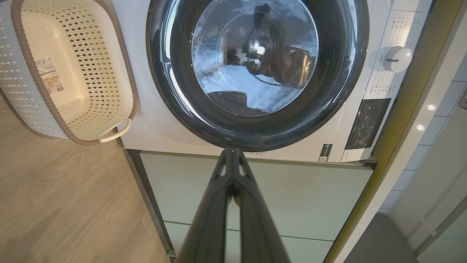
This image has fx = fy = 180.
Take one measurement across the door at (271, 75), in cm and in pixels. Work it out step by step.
Physical size ≈ 47.4 cm
Edge pixels: (152, 75), (358, 75)
Apparent size = 358 - 152 = 206 px
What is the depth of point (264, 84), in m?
0.46
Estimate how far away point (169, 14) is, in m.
0.39
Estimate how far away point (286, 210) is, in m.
0.66
